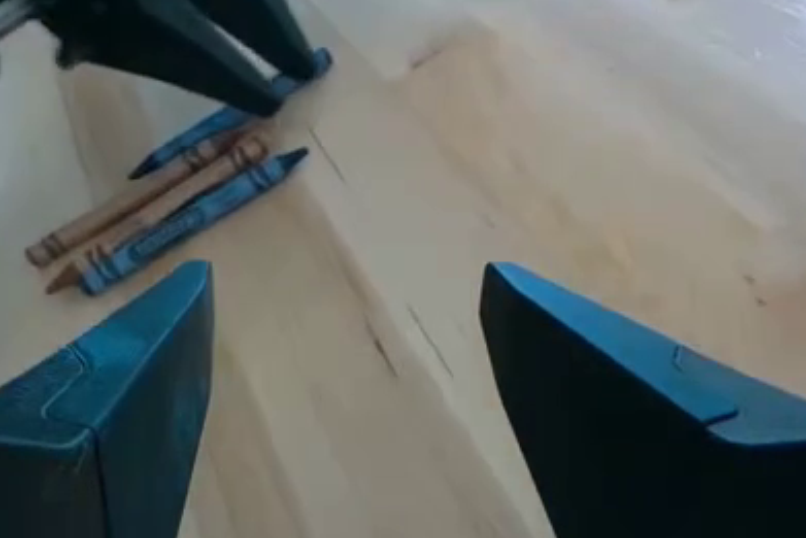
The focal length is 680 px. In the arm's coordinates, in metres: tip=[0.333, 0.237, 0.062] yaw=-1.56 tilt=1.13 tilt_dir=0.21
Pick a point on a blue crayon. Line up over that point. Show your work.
Blue crayon: pixel (196, 139)
Where the gripper would land: (467, 454)
Error right in the image ≈ -0.081 m
Error up in the image ≈ 0.126 m
Image right, in the arm's axes = (cos(yaw), sin(yaw)) = (cos(-1.56), sin(-1.56)) = (0.011, -1.000)
Image up, in the arm's axes = (-sin(yaw), cos(yaw)) = (1.000, 0.011)
Move = error right · image right + error up · image up = -0.081 · (0.011, -1.000) + 0.126 · (1.000, 0.011) = (0.125, 0.082) m
Target = tip + move = (0.333, 0.237) + (0.125, 0.082) = (0.458, 0.319) m
Distance to move = √(0.125² + 0.082²) = 0.149 m
Lined up before moving (within 0.02 m)? 0.149 ≥ 0.02, so no
